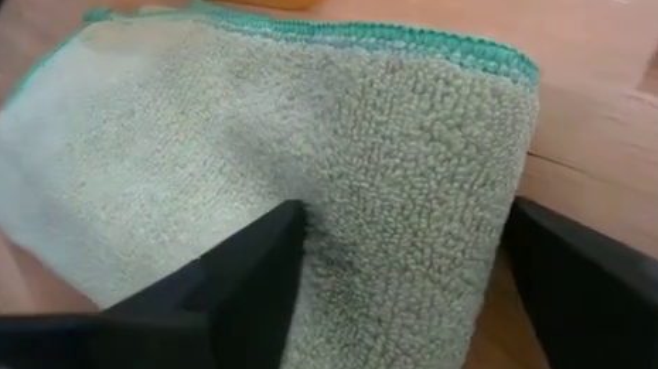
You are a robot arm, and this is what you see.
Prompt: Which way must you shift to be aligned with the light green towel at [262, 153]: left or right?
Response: Hmm, left.

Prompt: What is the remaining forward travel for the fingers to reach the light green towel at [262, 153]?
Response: I'd say 16 mm.

